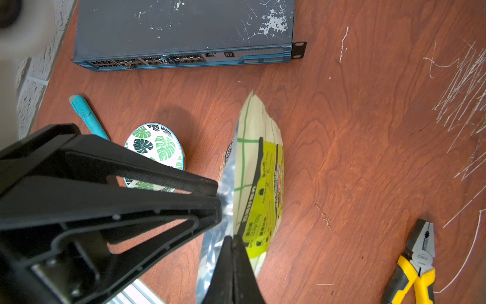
the 3d offset from hand to the dark network switch in hand frame
(in cm)
Left by 9.6 centimeters / up by 12.5 centimeters / forward by 28.6 centimeters
quick check: the breakfast bowl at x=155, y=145 left or right of the tool tip
Left
Looking at this photo, what's the depth of the breakfast bowl, in cm?
~32.6 centimeters
